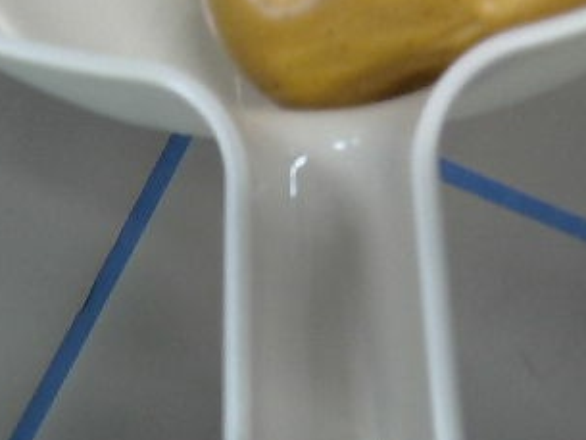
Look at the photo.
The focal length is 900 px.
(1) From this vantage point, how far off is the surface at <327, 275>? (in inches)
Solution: 5.5
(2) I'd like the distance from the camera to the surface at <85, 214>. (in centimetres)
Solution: 41.5
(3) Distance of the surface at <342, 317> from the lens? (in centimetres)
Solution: 13.8
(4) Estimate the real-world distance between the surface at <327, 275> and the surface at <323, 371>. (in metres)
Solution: 0.015
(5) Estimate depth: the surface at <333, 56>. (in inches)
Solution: 6.4
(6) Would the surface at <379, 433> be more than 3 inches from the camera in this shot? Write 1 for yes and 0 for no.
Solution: 1
